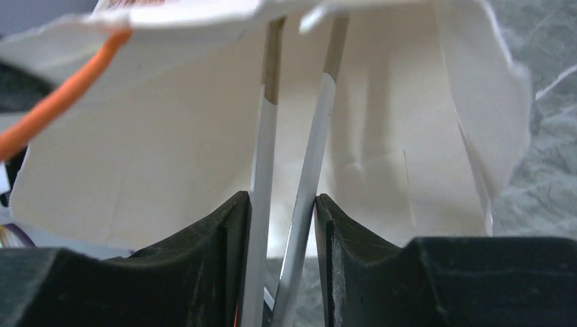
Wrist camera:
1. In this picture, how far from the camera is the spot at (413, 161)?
9.0 in.
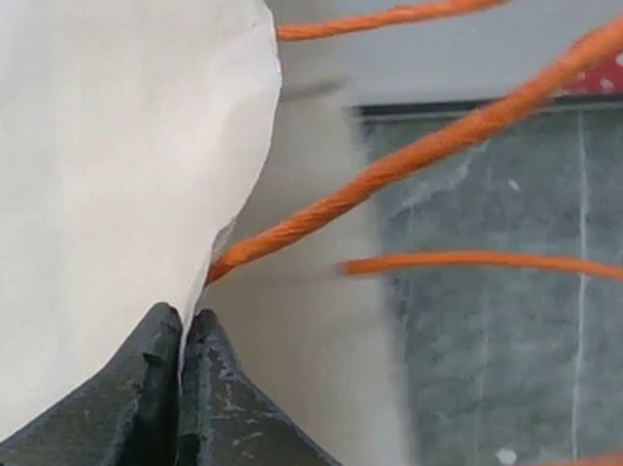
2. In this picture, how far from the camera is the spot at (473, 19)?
17.6 in.
